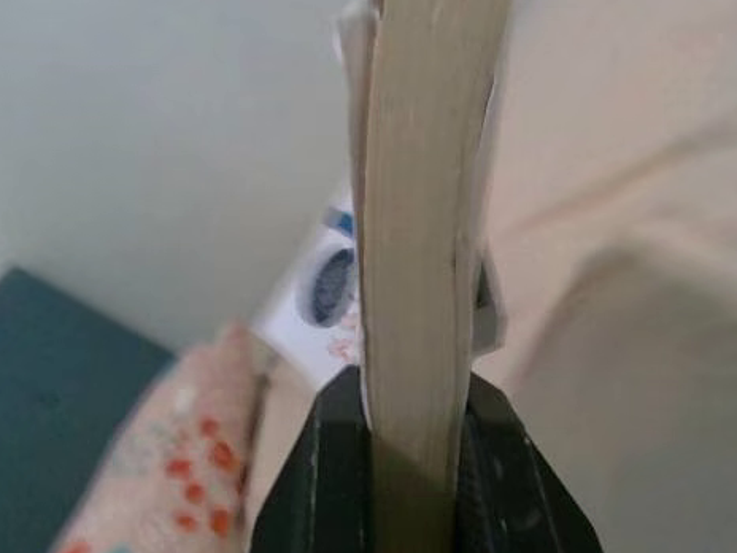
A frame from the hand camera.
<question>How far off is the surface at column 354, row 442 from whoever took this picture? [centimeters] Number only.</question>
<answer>7.5</answer>
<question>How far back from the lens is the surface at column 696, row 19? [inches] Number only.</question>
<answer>15.6</answer>
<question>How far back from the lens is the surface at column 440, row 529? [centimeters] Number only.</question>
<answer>7.9</answer>
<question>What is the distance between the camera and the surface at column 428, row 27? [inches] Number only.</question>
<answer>2.9</answer>
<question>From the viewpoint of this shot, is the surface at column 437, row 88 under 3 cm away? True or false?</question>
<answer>false</answer>
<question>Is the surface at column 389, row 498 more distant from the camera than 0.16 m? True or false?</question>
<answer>false</answer>
